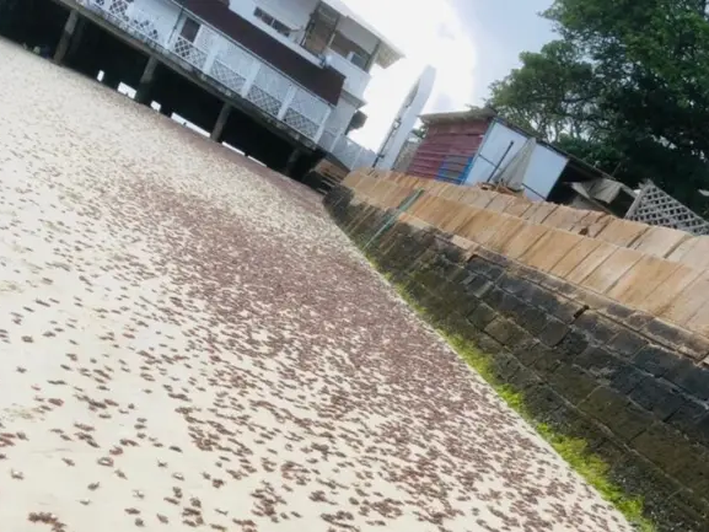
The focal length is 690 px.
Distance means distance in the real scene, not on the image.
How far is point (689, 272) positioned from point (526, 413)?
1.73m

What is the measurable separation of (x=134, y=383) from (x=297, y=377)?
4.27 feet

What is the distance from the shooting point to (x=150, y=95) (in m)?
22.3

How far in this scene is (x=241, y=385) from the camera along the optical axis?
3847 millimetres

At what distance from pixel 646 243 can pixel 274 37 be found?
20.9 metres

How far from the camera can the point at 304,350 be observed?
4959 mm

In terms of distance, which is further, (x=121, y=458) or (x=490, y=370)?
(x=490, y=370)

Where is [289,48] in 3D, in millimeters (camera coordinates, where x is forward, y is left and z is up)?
(25310, 2387, 7986)

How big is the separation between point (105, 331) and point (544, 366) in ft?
12.2

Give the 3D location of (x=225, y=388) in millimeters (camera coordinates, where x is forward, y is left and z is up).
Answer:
(3690, 689, -656)

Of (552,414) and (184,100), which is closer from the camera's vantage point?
(552,414)

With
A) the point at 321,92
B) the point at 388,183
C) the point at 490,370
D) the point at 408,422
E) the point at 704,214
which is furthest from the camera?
the point at 321,92

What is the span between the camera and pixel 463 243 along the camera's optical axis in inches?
356

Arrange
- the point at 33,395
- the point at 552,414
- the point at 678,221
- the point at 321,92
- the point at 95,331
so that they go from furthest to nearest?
1. the point at 321,92
2. the point at 678,221
3. the point at 552,414
4. the point at 95,331
5. the point at 33,395

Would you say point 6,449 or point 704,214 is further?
point 704,214

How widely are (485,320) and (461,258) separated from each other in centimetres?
172

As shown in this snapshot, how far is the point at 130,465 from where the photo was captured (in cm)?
261

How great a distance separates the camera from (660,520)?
161 inches

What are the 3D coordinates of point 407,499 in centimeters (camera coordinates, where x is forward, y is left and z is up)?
(335, -26, -114)

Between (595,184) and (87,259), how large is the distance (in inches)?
763

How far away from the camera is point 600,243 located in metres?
6.69

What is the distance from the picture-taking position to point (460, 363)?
21.8ft

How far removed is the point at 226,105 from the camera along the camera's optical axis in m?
22.1
